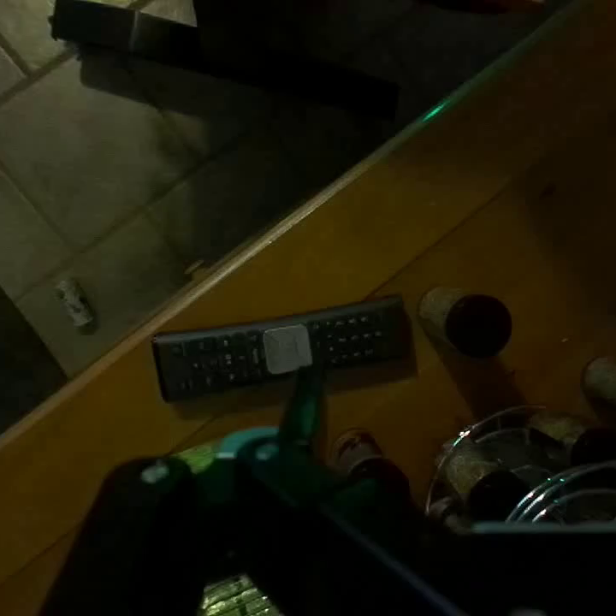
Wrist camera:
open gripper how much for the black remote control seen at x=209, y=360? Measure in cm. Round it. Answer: 4 cm
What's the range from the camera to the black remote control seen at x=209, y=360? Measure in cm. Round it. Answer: It's roughly 47 cm from the lens.
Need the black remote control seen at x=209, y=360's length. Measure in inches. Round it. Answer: Probably 8 in.
